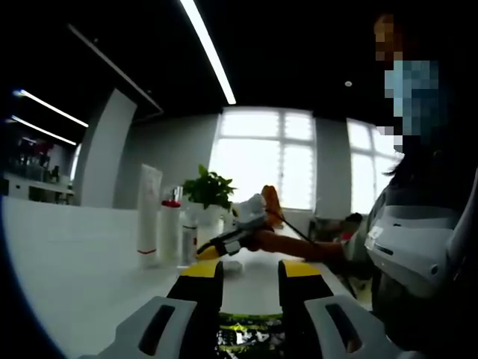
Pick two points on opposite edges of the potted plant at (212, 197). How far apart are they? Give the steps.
Real size ≈ 32.1 cm
Edges: (192, 179), (228, 212)
Size in the image = √((228 − 192)² + (212 − 179)²) = 49 px
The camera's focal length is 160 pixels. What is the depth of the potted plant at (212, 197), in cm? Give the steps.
Distance from the camera = focal length × real size / size in the image = 160 × 32.1 / 49 = 104.8 cm
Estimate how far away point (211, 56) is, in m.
1.363
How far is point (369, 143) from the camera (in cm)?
222.7
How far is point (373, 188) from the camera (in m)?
2.125
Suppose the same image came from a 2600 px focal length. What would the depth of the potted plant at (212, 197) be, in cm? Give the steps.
Distance from the camera = focal length × real size / size in the image = 2600 × 32.1 / 49 = 1703.3 cm
